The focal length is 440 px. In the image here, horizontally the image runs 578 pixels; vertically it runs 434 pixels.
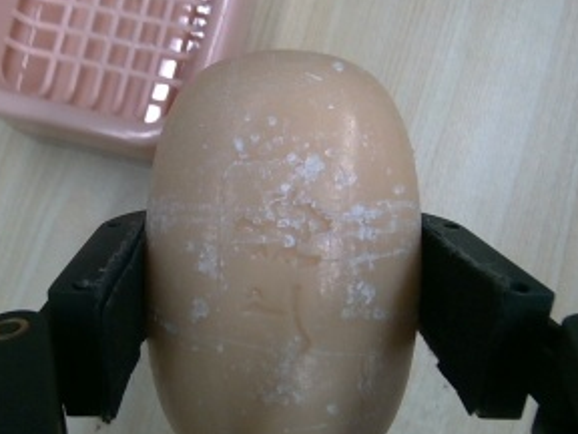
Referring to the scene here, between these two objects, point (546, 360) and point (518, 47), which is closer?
point (546, 360)

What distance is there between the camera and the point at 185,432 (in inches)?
3.10

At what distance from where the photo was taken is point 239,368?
74mm

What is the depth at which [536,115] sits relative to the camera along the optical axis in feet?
0.553

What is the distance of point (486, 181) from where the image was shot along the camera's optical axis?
6.51 inches

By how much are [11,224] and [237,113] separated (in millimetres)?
122

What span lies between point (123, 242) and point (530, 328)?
0.070 metres

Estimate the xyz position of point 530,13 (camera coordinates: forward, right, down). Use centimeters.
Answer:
(17.1, 8.9, -7.6)

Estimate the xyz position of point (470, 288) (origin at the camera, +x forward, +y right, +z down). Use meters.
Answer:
(0.078, 0.031, 0.012)

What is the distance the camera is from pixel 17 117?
126 millimetres

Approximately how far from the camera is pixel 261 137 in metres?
0.075

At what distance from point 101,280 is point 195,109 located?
35mm

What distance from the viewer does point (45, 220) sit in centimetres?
15.2

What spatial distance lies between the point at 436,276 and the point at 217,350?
0.145 feet

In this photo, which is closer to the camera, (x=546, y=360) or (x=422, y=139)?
(x=546, y=360)

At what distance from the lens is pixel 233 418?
7.5cm

